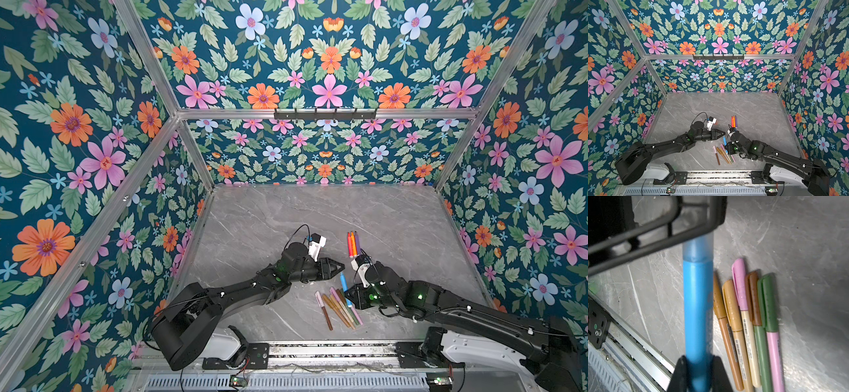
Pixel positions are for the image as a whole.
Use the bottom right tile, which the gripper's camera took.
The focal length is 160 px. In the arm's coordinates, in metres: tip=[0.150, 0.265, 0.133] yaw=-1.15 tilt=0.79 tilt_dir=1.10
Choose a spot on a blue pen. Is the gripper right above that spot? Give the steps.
Blue pen: pixel (697, 308)
Going straight down, the gripper lands at: (749, 328)
Gap right in the picture ~ 0.012 m (as if seen from straight overhead; perspective puts the point's pixel left of the landing spot)
Gap up in the picture ~ 0.032 m
Picture right, in the arm's axes = (cos(yaw), sin(yaw)) = (cos(-1.15), sin(-1.15)) = (0.408, -0.913)
Picture up, in the arm's axes = (-sin(yaw), cos(yaw)) = (0.913, 0.408)
Move = gap right * picture right + gap up * picture up = 0.012 * (0.408, -0.913) + 0.032 * (0.913, 0.408) = (0.034, 0.002) m
Goal = tip + move = (0.150, 0.265) + (0.034, 0.002) = (0.184, 0.267) m
Distance to move = sqrt(0.034**2 + 0.002**2) = 0.034 m
Lined up (within 0.02 m)? 0.034 >= 0.02, so no
